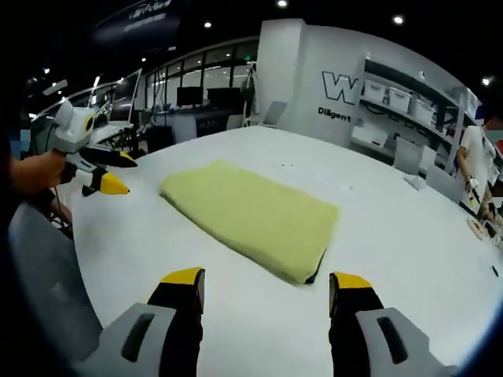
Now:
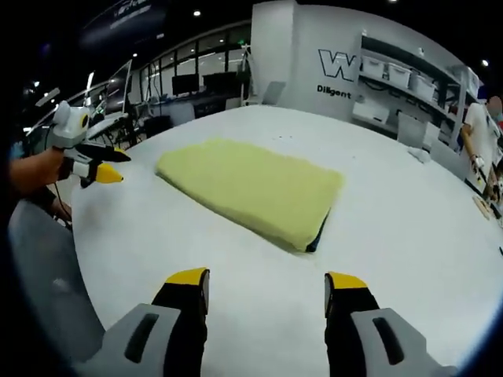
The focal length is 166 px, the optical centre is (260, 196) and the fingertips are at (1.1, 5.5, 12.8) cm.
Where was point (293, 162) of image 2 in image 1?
[293, 194]
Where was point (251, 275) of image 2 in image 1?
[253, 302]
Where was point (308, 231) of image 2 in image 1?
[307, 266]
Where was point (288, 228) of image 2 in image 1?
[288, 261]
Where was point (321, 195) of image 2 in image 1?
[320, 229]
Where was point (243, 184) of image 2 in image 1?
[244, 214]
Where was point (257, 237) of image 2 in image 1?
[258, 267]
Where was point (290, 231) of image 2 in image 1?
[290, 264]
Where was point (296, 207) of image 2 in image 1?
[296, 242]
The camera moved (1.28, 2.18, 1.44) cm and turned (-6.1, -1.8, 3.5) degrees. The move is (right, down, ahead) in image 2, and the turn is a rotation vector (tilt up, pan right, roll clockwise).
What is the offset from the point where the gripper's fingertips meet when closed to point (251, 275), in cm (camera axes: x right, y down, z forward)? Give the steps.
Same point in image 1: (253, 302)
Lens distortion: large, but it has little effect on this depth
With the camera's turn undone = (253, 302) rotated by (6.1, 1.8, -3.5) degrees = (264, 279)
Disparity in x = 264 − 251 = 13 px
Pixels from centre = 264 − 260 = 4 px
Depth = (focal length × move right − pixels from centre × move ahead) ÷ disparity = (166 × 1.28 − 4 × 1.44) ÷ 13 = (212.48 − 5.76) ÷ 13 = 206.72 ÷ 13 = 15.9 cm
Right of the camera ≈ -1.0 cm
Down from the camera ≈ 8.2 cm
Offset = (right, down, depth) − fingertips = (-1.0, 8.2, 15.9) − (1.1, 5.5, 12.8) = (-2.1, 2.7, 3.1) cm
If I closed now, would that point be between the fingertips? no
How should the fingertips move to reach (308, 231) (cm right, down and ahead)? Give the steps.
Same point in image 1: (307, 266)
Lens distortion: too large to triangulate
Depth by eye ≈ 18.0 cm
Right of the camera = (x − centre x) × depth ÷ focal length = (308 − 260) × 18.0 ÷ 166 = 5.2 cm
Down from the camera = (y − centre y) × depth ÷ focal length = (231 − 196) × 18.0 ÷ 166 = 3.8 cm
Offset = (right, down, depth) − fingertips = (5.2, 3.8, 18.0) − (1.1, 5.5, 12.8) = (4.1, -1.7, 5.2) cm
If I closed now, would that point be between the fingertips? no
